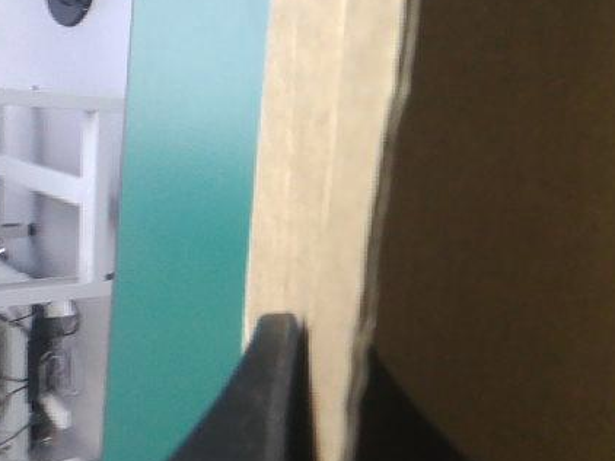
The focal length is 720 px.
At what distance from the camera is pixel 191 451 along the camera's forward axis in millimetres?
80

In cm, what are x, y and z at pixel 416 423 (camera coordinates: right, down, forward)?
(1.2, 2.2, 8.4)

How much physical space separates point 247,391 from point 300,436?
0.01m

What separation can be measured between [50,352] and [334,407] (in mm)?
2803

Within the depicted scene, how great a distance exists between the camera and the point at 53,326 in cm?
264.8

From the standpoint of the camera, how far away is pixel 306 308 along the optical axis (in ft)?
0.35

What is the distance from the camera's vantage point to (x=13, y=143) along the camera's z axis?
298.8 centimetres

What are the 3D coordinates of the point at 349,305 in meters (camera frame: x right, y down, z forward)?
(0.005, 0.009, 0.085)

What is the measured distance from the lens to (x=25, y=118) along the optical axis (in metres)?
2.87

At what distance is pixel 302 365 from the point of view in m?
0.10

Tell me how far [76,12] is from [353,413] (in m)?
2.50

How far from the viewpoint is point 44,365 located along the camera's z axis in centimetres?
269.1

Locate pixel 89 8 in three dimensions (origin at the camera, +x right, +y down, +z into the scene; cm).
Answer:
(-71.8, -73.4, 233.7)

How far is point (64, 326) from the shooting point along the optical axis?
102.93 inches

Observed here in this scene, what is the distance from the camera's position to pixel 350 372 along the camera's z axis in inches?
3.28
